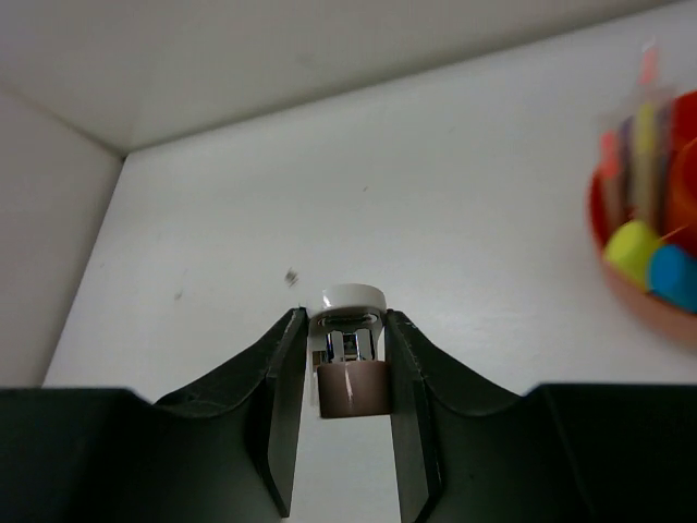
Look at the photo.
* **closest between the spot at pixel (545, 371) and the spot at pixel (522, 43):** The spot at pixel (545, 371)
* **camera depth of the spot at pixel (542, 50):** 43.3 cm
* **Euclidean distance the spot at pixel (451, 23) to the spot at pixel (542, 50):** 9.7 cm
